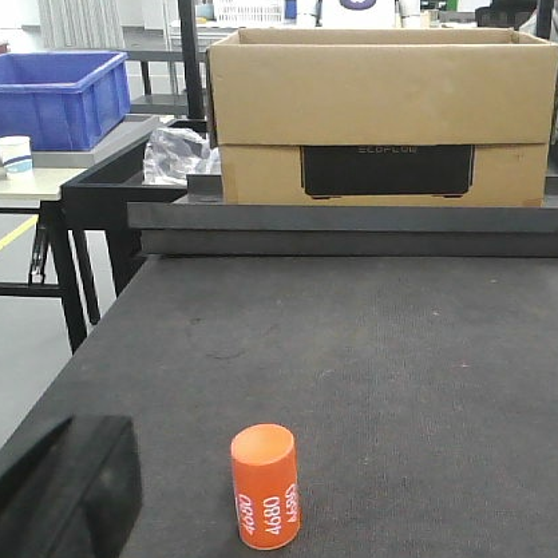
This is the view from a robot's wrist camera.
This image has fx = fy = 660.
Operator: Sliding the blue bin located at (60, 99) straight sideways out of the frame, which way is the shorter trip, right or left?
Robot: Left
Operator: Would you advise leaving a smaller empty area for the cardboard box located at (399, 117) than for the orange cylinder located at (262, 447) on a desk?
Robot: No
